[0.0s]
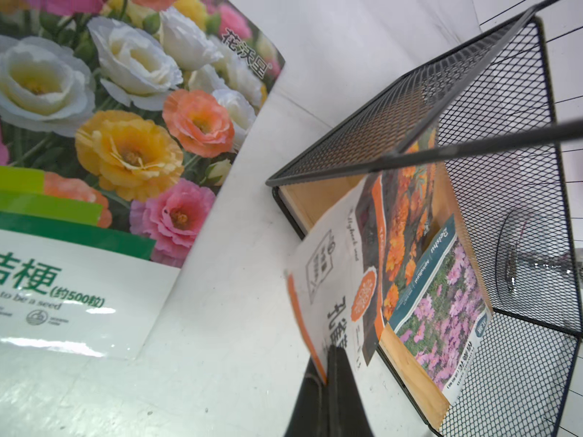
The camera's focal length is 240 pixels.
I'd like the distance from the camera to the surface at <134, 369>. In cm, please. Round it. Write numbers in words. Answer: Thirteen centimetres.
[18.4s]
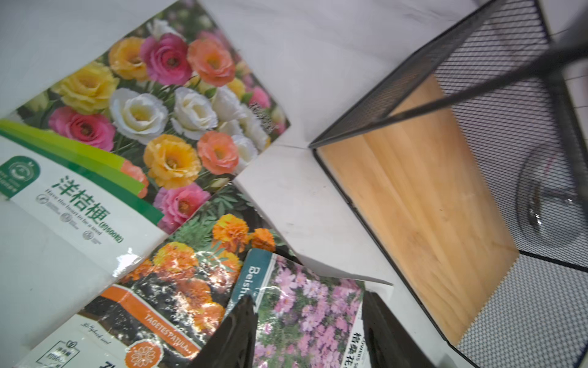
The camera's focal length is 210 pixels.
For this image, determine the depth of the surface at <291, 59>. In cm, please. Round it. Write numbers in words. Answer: Sixteen centimetres.
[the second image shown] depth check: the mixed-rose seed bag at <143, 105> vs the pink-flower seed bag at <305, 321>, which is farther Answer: The pink-flower seed bag.
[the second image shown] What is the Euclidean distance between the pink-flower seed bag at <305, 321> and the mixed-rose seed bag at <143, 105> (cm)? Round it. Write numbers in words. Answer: Nineteen centimetres.
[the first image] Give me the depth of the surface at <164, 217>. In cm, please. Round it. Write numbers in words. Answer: Thirteen centimetres.
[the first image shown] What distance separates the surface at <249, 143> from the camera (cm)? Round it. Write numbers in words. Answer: Fourteen centimetres.
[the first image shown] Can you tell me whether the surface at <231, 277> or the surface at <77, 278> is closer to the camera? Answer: The surface at <77, 278>.
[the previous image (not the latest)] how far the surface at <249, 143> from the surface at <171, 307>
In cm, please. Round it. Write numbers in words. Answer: Nine centimetres.
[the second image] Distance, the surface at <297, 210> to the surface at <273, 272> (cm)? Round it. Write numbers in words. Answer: Five centimetres.
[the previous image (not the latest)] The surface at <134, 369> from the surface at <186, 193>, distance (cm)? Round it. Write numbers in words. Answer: Eight centimetres.
